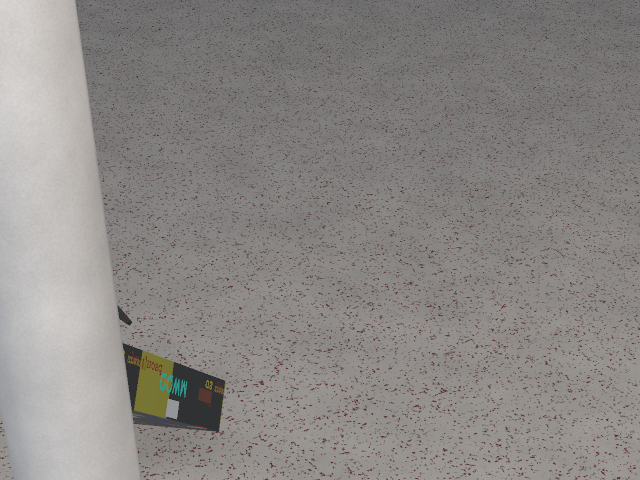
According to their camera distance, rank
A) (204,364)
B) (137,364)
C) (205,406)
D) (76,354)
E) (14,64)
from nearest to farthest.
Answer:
1. (14,64)
2. (76,354)
3. (137,364)
4. (205,406)
5. (204,364)

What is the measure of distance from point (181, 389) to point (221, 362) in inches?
7.29

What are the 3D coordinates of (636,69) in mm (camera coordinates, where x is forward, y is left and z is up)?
(1733, -465, 251)

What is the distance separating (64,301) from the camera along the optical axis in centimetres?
40.1

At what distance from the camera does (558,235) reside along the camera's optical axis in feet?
4.06

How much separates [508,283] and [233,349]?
0.952 feet

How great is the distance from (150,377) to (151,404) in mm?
18

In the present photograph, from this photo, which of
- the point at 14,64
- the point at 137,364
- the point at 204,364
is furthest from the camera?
the point at 204,364

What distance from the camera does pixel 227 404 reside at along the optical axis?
94.3 centimetres

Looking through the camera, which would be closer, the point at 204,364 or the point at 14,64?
the point at 14,64

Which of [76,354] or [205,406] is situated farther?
[205,406]

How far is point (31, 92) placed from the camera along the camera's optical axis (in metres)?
0.37

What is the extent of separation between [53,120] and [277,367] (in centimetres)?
63.5

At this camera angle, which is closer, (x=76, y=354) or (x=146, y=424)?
(x=76, y=354)

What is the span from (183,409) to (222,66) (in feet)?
3.04

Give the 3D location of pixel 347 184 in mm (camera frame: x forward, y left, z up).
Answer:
(1329, -31, 63)

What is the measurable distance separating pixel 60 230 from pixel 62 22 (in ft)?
0.22

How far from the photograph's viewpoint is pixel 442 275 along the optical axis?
45.24 inches

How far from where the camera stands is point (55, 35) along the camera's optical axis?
37.0 centimetres

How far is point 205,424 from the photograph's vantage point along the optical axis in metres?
0.85

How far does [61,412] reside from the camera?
1.364 ft

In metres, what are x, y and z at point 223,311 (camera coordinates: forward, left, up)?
(1.071, 0.088, -0.065)

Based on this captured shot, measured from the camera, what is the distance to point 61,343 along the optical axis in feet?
1.33
